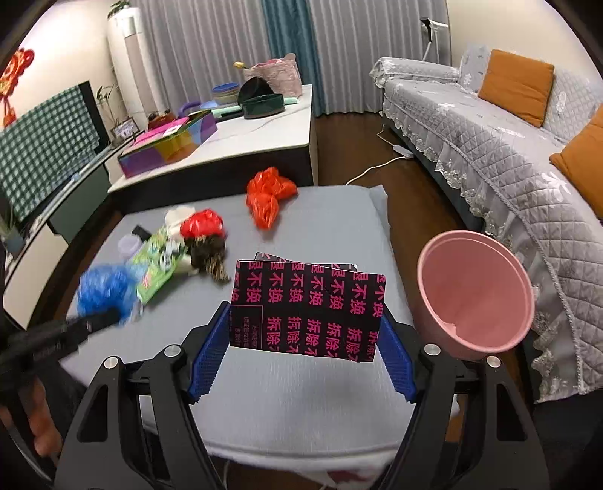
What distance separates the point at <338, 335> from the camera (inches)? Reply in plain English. I'd say 4.2 inches.
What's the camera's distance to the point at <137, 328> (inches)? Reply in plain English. About 11.3 inches.
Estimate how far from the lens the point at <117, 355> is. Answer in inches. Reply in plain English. Depth: 9.9 inches.
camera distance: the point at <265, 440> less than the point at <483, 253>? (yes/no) Yes
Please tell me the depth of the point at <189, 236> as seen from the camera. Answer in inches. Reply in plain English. I'd say 14.2 inches.
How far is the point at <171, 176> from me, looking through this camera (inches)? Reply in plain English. I'd estimate 18.1 inches.
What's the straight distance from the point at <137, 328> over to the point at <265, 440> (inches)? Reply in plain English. Roughly 10.3 inches.
